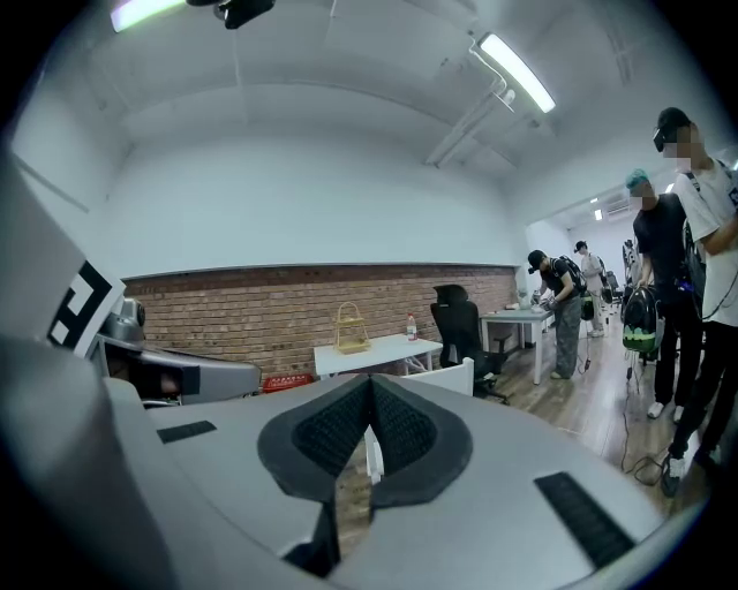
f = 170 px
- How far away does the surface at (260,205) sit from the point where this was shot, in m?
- 1.23 metres
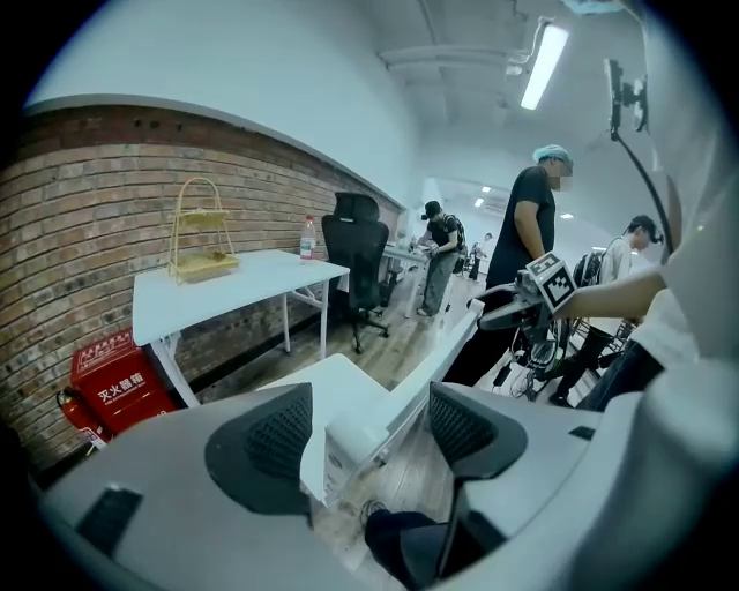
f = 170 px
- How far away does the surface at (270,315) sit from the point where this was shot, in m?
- 1.18 metres
